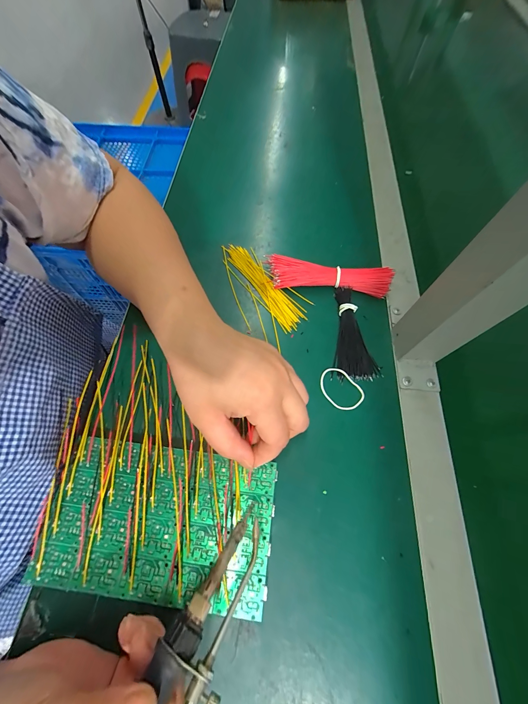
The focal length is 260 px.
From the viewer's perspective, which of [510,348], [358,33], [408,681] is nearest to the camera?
[408,681]

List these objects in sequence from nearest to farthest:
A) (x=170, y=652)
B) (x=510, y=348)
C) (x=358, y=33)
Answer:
(x=170, y=652), (x=510, y=348), (x=358, y=33)

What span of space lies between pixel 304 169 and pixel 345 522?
122.3cm

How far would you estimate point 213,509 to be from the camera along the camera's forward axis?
0.685 feet

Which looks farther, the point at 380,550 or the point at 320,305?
the point at 320,305

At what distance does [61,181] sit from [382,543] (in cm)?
38.8

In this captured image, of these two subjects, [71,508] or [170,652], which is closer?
[170,652]

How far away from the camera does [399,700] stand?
0.580 feet

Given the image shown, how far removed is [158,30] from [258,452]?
2310 mm

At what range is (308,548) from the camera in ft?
0.700

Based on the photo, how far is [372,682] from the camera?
0.180 m

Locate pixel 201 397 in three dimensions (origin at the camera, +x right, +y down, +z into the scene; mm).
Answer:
(-43, 31, 181)

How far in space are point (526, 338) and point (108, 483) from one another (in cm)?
68.5

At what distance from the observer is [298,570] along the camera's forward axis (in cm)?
20.8

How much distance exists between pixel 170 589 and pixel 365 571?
146 mm

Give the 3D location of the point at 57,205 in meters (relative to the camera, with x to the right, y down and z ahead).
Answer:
(-0.172, -0.122, 0.219)

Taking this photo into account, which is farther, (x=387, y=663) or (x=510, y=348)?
(x=510, y=348)

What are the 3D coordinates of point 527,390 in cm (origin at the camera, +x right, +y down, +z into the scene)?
(55.2, 8.0, 55.2)

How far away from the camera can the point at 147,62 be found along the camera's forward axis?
1706 millimetres

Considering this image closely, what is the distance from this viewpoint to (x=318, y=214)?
1050 mm

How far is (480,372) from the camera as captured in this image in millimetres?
588

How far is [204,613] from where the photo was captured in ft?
0.499

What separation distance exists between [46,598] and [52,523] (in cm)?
5.3
